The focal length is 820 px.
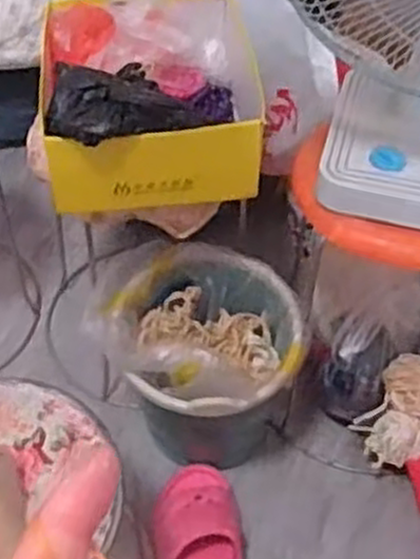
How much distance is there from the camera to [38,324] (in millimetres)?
1410

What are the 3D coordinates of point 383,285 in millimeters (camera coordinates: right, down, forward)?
(252, 7, 1221)

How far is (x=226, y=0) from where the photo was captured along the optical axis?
1.11m

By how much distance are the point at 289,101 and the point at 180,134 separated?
1.418ft

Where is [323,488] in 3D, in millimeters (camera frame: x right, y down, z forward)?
(155, 287, 1171)

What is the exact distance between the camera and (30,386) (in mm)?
978

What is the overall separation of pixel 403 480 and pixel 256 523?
0.696 feet

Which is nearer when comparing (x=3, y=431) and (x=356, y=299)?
(x=3, y=431)

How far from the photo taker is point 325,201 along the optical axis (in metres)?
0.98

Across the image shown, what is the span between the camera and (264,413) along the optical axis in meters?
1.23

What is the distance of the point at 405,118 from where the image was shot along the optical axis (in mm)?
1070

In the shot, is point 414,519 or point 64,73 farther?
point 414,519

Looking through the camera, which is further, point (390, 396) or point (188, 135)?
point (390, 396)

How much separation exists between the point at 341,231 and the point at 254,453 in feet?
1.41

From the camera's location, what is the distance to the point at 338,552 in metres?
1.14

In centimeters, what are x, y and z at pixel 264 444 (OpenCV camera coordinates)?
(8.0, 24.5, 125.7)

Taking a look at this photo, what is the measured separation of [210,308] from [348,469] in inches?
11.97

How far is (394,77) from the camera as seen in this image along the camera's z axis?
1049mm

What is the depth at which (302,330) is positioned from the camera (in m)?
1.07

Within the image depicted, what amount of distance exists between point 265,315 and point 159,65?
37.2 cm

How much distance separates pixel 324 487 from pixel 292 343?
238 millimetres
